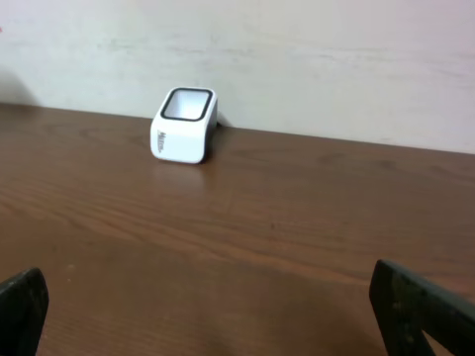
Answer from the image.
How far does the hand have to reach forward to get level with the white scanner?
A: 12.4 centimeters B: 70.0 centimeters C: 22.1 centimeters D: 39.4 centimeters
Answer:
D
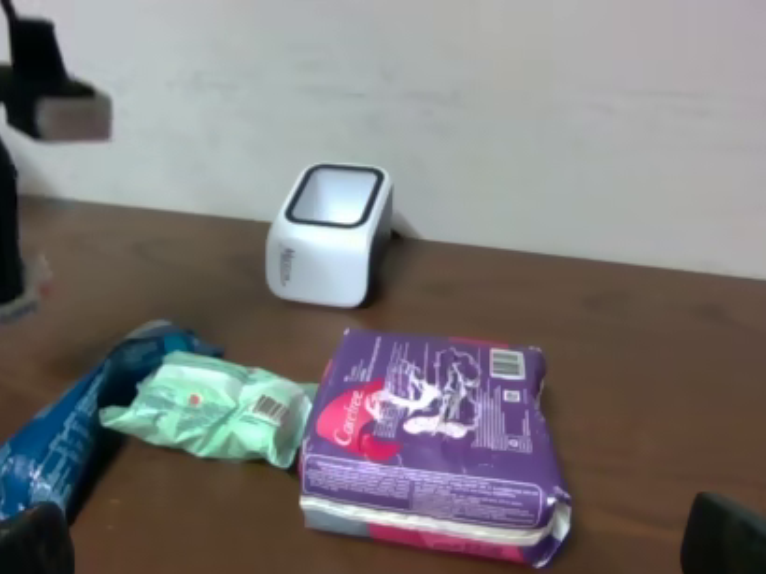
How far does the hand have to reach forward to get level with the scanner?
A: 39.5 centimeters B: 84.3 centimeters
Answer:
A
